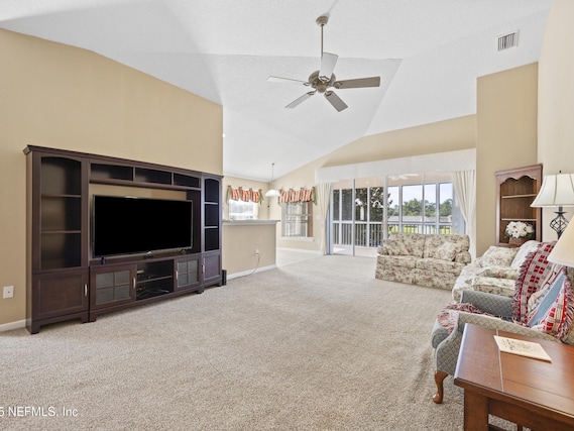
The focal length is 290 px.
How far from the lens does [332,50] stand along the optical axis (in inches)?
148

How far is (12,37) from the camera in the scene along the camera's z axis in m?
3.04

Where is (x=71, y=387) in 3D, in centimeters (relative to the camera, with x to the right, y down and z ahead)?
(-153, 121, 205)

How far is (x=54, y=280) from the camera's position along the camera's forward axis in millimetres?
3034

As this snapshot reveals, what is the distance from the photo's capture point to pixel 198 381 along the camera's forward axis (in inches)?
83.2

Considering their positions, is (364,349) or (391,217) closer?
(364,349)

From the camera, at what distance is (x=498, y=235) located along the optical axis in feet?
15.1

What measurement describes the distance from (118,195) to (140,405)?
277cm

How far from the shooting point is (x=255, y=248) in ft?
19.5

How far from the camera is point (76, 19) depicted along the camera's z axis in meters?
2.94

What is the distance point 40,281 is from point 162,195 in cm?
180

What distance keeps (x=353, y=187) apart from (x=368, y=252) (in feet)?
6.47

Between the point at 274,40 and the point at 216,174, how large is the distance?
2.33m

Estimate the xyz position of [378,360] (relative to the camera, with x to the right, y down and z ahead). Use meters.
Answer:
(0.77, 1.22, 2.39)

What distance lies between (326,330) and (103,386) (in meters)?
1.97

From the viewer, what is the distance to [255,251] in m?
5.93

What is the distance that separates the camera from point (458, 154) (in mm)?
6399

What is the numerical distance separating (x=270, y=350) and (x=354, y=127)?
588cm

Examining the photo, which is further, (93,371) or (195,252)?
(195,252)

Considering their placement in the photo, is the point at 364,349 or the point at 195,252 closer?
the point at 364,349

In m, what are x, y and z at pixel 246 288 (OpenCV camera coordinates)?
(-0.66, 1.19, 4.72)

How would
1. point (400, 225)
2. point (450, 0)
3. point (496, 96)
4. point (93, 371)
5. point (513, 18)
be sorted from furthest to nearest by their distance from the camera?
1. point (400, 225)
2. point (496, 96)
3. point (513, 18)
4. point (450, 0)
5. point (93, 371)

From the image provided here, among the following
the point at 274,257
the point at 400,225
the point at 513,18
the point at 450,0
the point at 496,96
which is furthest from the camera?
the point at 400,225
